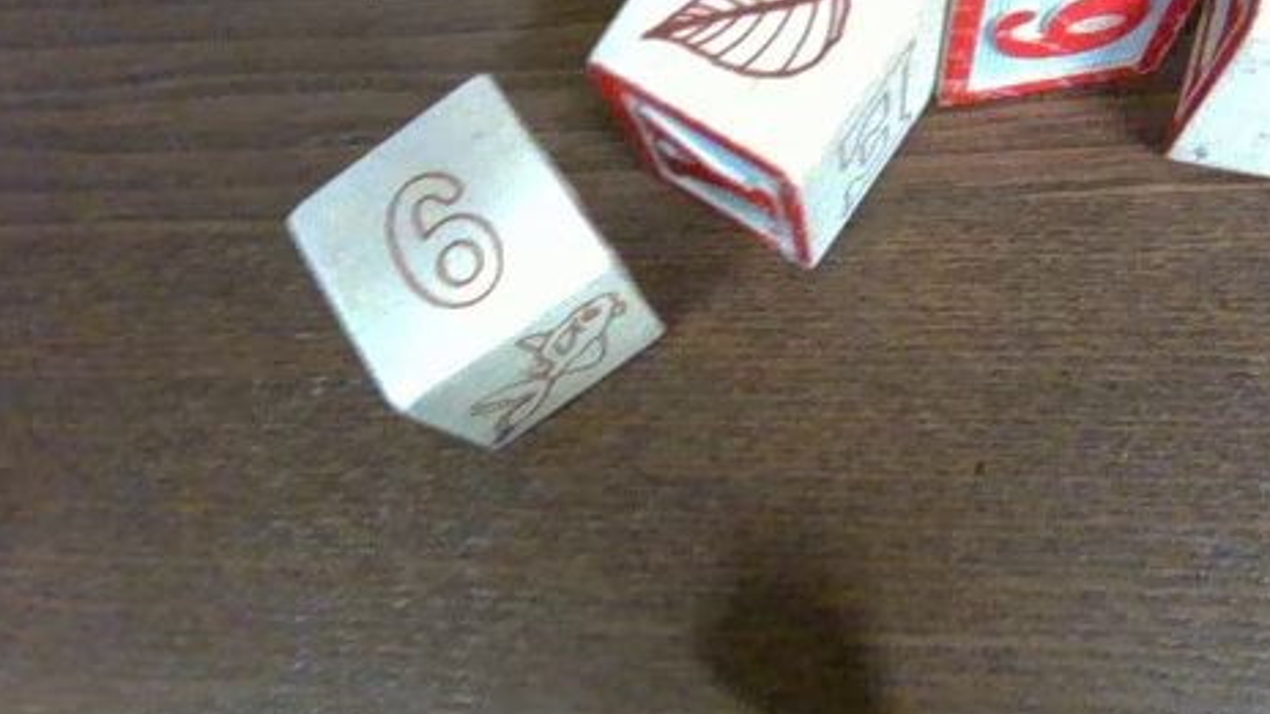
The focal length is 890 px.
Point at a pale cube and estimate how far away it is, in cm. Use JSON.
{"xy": [494, 310], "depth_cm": 10.4}
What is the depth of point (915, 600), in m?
0.12
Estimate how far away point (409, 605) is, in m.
0.13
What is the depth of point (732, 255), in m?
0.13
